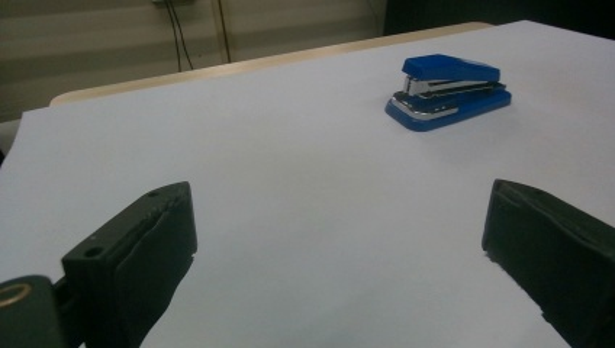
### Edge to edge, how wide is the blue stapler? Use centimeters.
6.5 cm.

### How long is the blue stapler, measured along its longest visible side? Use centimeters.
11.5 cm.

